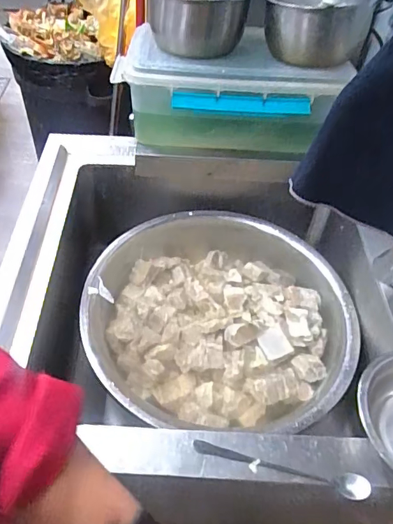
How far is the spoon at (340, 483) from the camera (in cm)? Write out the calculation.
Opposite edges: (194, 440), (372, 493)
True span across the line of sight: about 21.0 cm
Span in the image = sqrt((372 - 194)^2 + (493 - 440)^2) = 186 px
Focal length: about 470 px
Distance from the camera = focal length * true span / span in the image = 470 * 21.0 / 186 = 53.1 cm
